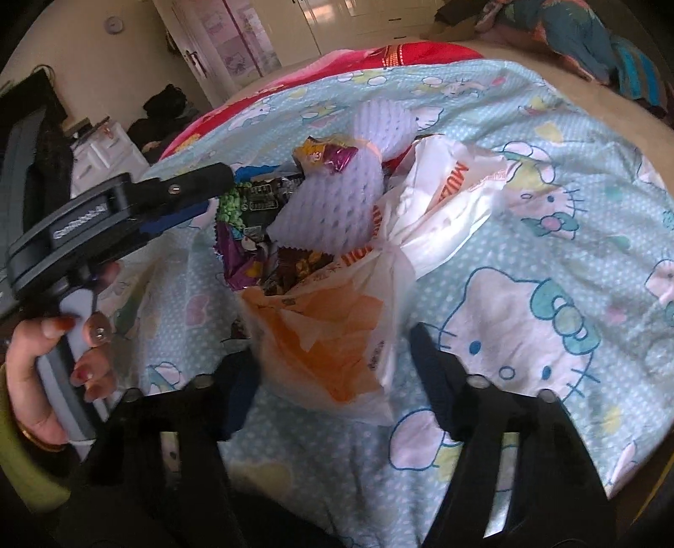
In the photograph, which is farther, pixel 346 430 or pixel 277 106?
pixel 277 106

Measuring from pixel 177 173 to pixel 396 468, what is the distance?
0.519m

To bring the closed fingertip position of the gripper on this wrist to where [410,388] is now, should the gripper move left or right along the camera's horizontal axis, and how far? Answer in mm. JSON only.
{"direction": "right", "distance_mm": 34}

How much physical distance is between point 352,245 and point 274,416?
9.8 cm

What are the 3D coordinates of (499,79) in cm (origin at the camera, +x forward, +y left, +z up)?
(28.6, -27.6, 32.2)

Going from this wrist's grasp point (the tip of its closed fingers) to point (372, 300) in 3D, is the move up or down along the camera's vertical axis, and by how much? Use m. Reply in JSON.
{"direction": "up", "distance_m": 0.024}

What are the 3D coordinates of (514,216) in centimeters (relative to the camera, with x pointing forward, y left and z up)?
(14.1, -11.8, 3.4)

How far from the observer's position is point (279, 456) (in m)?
0.103

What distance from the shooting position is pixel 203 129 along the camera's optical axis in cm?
52.7

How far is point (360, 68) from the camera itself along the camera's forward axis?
0.463 metres

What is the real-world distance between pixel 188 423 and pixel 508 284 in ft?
0.477

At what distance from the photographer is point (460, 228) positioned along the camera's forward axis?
122 millimetres

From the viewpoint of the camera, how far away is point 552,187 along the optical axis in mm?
153

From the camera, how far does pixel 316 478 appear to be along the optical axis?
98mm

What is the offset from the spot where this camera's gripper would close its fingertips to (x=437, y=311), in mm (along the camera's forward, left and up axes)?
(0, -52, 14)

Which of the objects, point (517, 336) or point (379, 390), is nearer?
point (379, 390)

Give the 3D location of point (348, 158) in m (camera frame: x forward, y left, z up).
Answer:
(0.131, -0.006, 0.059)

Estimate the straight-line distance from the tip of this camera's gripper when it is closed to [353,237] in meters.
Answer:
0.053

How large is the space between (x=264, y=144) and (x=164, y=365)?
0.301 m

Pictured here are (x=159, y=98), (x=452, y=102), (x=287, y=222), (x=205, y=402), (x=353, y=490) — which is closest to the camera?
(x=205, y=402)

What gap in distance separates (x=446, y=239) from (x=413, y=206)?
2.4 cm

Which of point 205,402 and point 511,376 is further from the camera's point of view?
point 511,376

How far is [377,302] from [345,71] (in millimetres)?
614

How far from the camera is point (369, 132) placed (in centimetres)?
15.3

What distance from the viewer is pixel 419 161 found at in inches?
5.20

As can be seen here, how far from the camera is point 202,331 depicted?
5.92 inches

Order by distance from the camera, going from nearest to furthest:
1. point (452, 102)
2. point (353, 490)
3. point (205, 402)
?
point (205, 402) → point (353, 490) → point (452, 102)
